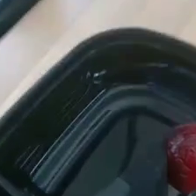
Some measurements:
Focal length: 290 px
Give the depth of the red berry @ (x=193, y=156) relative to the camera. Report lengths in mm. About 81 mm
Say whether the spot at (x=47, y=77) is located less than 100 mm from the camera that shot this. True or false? False
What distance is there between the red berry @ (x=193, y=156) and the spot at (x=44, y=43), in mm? About 225 mm
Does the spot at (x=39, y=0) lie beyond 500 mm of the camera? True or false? False
